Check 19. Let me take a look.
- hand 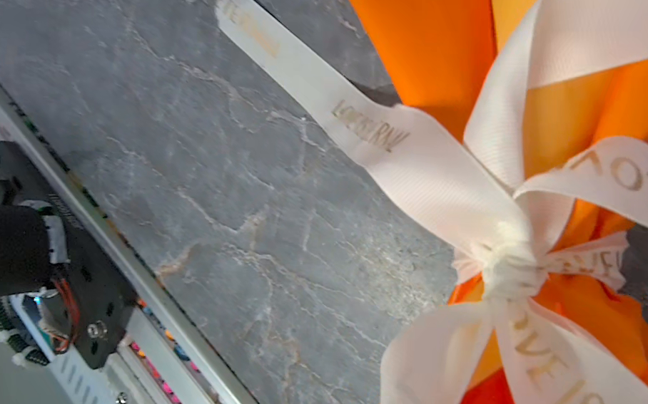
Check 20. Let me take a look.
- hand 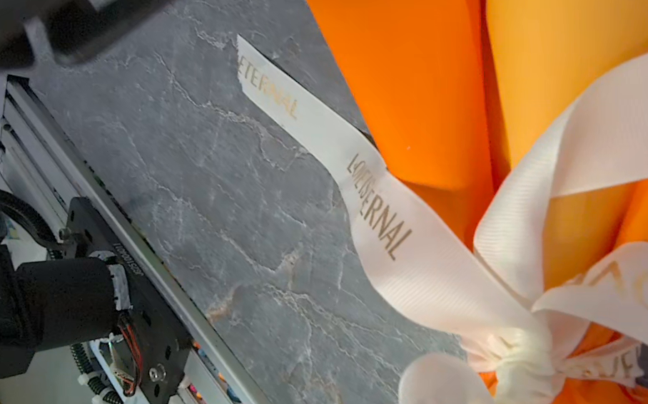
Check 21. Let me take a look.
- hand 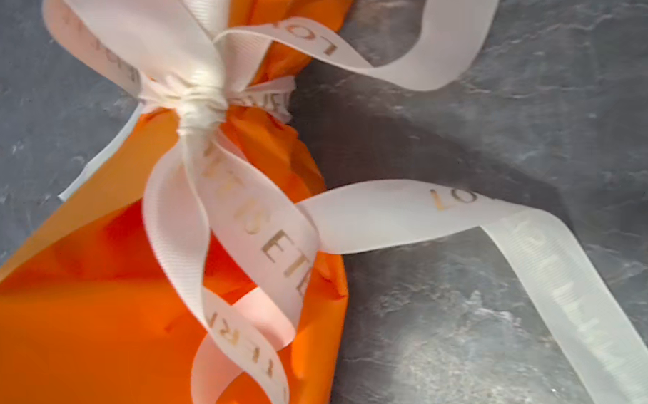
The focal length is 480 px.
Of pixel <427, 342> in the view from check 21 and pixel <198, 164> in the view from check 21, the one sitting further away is pixel <427, 342> in the view from check 21.
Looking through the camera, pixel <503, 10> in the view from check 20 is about 4.9 inches away.
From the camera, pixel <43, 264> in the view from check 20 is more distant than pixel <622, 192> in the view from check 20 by 10.9 inches.
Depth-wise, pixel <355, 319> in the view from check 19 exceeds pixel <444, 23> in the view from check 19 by 2.7 inches.
